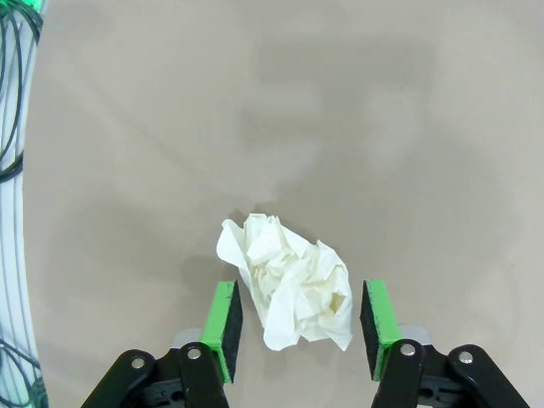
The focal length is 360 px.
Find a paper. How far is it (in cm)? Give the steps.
Location: (297, 280)
Endpoints: (256, 213), (323, 338)
Apparent span = sqrt((323 - 256)**2 + (338 - 213)**2) = 142 px
Actual span ~ 6.2 cm
Distance from the camera = focal length * actual span / apparent span = 360 * 6.2 / 142 = 15.7 cm
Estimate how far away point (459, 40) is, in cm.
14.7
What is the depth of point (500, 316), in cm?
16.8
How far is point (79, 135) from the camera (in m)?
0.160
